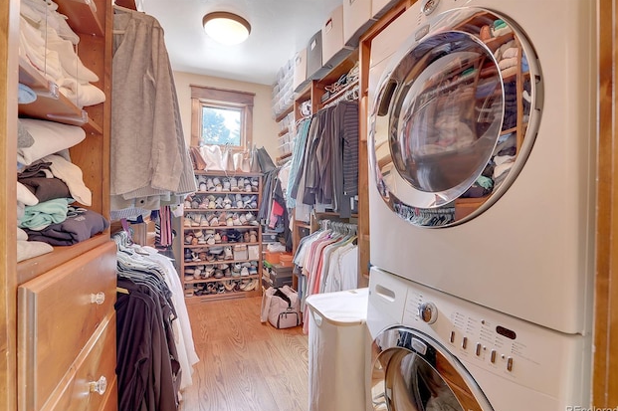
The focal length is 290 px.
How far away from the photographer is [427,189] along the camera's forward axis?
722 mm

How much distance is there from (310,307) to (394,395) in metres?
0.40

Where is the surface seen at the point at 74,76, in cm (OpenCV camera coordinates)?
(-73, -40, 90)

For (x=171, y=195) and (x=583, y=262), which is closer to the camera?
(x=583, y=262)

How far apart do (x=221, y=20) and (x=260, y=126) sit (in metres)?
1.65

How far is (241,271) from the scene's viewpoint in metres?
3.47

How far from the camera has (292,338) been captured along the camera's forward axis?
94.6 inches

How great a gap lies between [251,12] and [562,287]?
252 cm

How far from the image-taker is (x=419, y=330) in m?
0.70

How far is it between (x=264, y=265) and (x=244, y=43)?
7.86ft

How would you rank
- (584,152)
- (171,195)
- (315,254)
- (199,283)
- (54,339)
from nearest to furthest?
(584,152), (54,339), (171,195), (315,254), (199,283)

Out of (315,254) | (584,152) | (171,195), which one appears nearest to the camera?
(584,152)

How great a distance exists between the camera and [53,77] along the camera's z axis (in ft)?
2.57

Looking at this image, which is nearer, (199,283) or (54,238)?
(54,238)

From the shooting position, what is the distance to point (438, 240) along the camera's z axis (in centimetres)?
67

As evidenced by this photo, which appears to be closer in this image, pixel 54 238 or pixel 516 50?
pixel 516 50

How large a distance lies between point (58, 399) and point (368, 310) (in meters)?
0.78

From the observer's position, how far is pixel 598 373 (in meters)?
0.43

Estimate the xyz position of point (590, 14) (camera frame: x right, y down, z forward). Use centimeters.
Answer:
(45, -30, 45)

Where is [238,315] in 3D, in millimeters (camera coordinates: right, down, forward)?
(-712, 1118, 2887)

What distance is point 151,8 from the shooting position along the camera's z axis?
219cm

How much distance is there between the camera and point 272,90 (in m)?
3.82

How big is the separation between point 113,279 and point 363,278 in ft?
4.21
